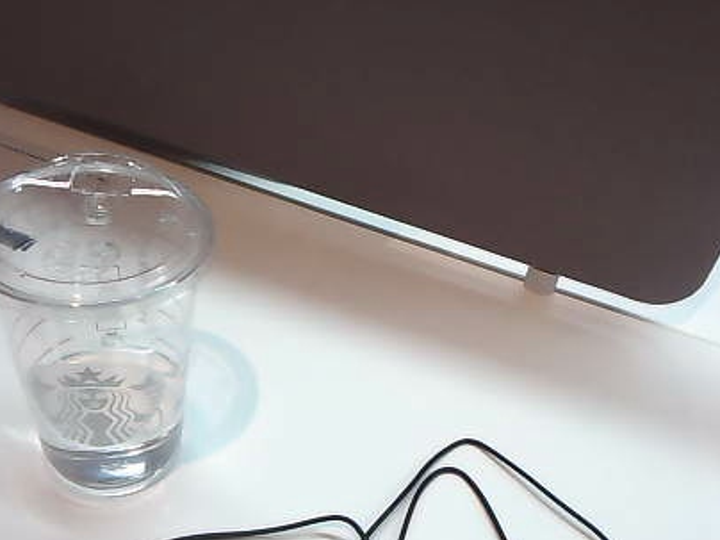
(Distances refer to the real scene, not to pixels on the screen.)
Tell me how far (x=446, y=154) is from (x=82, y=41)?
0.870ft

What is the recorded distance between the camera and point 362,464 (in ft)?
1.45

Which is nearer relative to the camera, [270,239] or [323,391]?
[323,391]

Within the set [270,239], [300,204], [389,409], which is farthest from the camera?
[300,204]

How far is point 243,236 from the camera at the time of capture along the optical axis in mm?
585

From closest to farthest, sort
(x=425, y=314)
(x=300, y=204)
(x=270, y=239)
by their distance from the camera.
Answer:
(x=425, y=314)
(x=270, y=239)
(x=300, y=204)

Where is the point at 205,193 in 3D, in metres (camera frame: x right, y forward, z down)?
(-0.114, 0.619, -0.056)

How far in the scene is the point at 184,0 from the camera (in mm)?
536

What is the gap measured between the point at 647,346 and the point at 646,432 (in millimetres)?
81

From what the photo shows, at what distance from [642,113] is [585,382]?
0.563ft

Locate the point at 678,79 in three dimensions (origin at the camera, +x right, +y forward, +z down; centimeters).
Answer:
(17.6, 44.6, -10.6)

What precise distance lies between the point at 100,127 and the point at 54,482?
0.33 metres

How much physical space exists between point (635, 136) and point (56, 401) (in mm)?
344

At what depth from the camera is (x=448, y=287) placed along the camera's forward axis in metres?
0.57

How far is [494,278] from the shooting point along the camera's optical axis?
585 millimetres

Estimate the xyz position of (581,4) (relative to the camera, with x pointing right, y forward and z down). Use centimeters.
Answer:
(12.0, 44.1, -14.3)

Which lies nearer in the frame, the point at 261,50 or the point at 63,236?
the point at 63,236

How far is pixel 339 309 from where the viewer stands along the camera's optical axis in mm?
539

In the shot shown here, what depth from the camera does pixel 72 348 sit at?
33.0 centimetres

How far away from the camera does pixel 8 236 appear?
328 millimetres

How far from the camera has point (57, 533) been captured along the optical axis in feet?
1.28

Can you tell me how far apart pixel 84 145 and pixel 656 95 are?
0.42 metres

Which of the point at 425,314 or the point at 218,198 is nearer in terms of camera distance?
the point at 425,314
